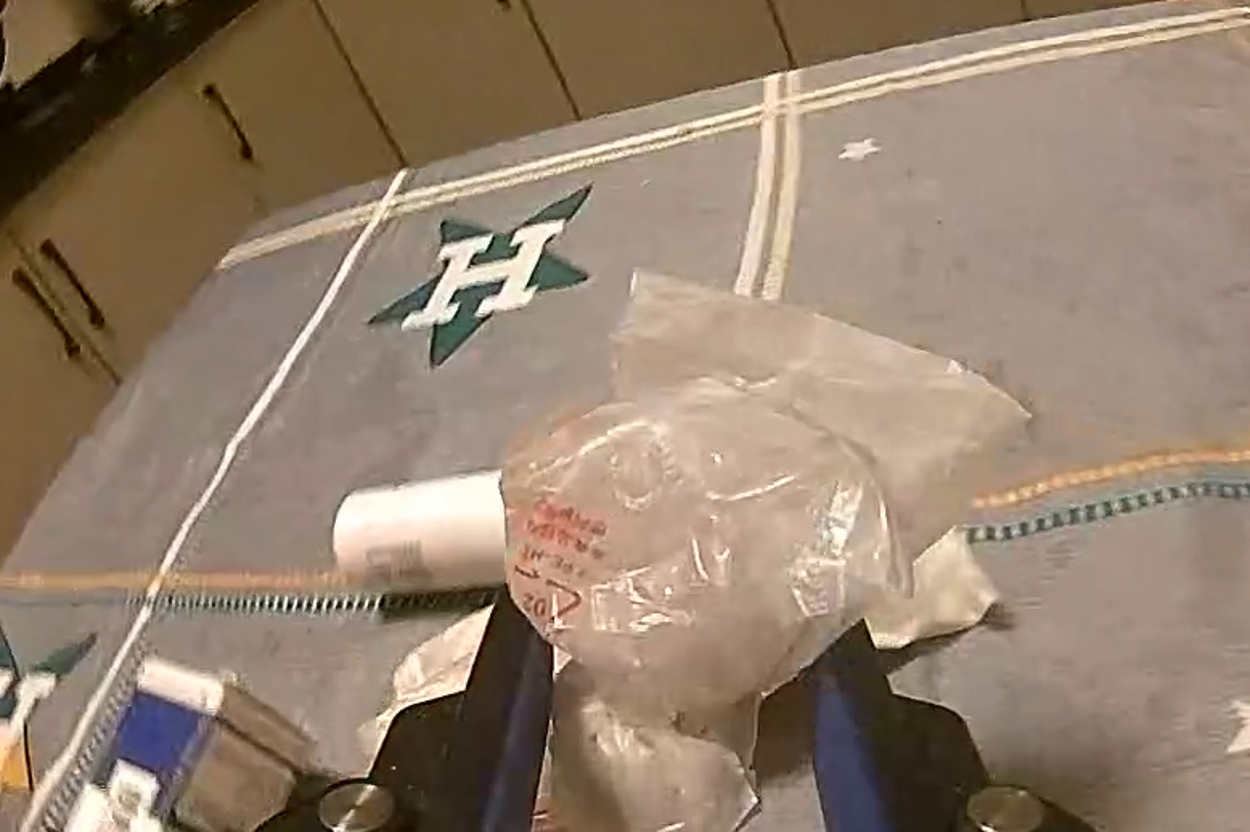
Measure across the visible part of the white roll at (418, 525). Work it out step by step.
Actual size ~ 2.8 cm
Edge pixels: (413, 484), (426, 589)
Apparent size = sqrt((426 - 413)**2 + (589 - 484)**2) = 106 px
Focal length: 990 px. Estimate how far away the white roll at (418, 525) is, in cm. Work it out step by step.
Distance from the camera = focal length * actual size / apparent size = 990 * 2.8 / 106 = 26.2 cm
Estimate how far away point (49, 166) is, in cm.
101.1
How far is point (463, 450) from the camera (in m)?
0.316
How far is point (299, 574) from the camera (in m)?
0.295
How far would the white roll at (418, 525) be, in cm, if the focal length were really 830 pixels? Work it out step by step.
Distance from the camera = focal length * actual size / apparent size = 830 * 2.8 / 106 = 21.9 cm
